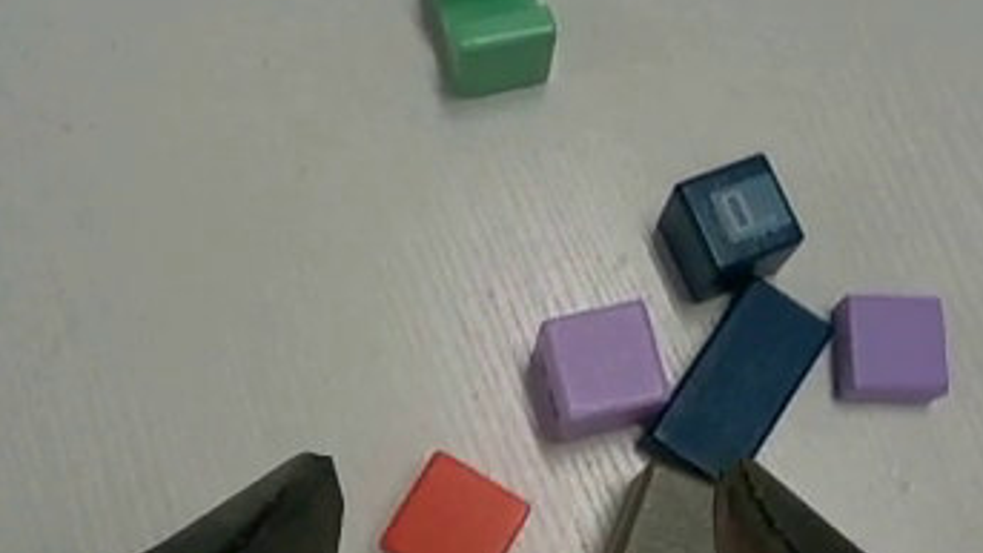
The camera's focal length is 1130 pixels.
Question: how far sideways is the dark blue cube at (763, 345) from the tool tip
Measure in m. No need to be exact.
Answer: 0.06 meters to the right to line up with the dark blue cube at (763, 345).

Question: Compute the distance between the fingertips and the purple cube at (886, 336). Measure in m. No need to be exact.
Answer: Distance is 0.21 meters.

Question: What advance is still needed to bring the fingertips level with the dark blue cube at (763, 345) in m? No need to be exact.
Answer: 0.13 meters ahead.

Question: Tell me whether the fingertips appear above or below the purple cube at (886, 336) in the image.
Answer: In the image, the fingertips are below the purple cube at (886, 336).

